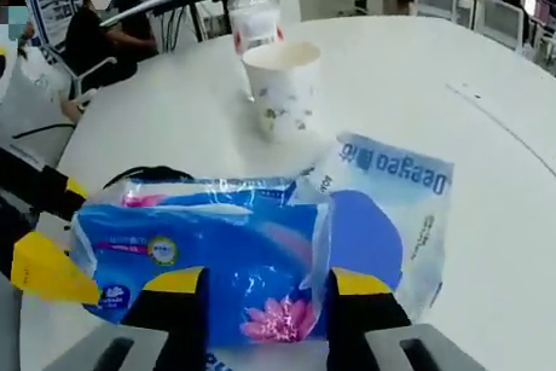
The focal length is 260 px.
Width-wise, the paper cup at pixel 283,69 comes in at 55 mm.
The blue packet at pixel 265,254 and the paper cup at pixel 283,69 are 133 mm apart.
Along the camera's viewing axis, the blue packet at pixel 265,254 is 118 mm out.
